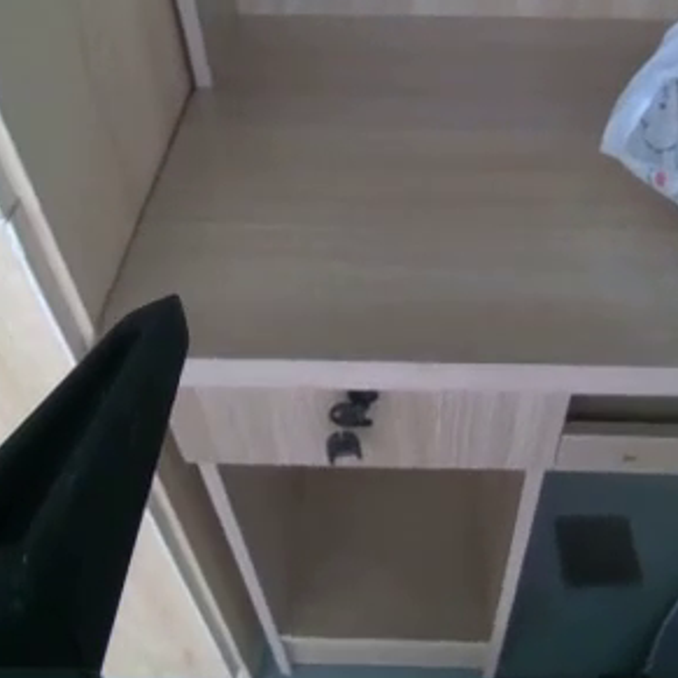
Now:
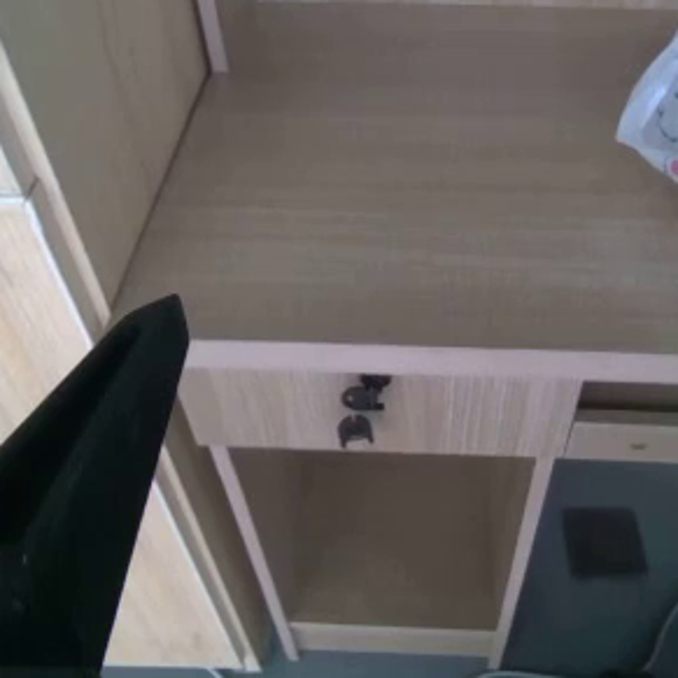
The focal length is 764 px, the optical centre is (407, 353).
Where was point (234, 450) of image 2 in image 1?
[223, 467]
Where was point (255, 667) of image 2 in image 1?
out of view
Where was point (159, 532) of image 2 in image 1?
[149, 549]
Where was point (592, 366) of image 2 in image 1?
[581, 380]
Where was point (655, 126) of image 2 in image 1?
[640, 138]
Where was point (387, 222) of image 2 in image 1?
[373, 236]
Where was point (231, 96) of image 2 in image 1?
[217, 111]
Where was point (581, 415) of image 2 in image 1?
[570, 428]
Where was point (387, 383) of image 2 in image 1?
[375, 399]
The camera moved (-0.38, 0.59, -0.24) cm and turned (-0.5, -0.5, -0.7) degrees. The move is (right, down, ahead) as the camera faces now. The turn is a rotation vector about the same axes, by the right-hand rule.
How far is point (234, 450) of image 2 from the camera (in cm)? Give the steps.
Match in image 1: (223, 467)
Lens distortion: small
Corrected for the turn = (223, 467) rotated by (0.5, 0.5, 0.7) degrees = (229, 458)
Parallax in y = 458 - 450 = 8 px, too small to triangulate
Estimated depth: about 62.9 cm
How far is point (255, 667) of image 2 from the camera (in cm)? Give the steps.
Match in image 1: out of view, so can't triangulate
Estimated depth: about 95.9 cm
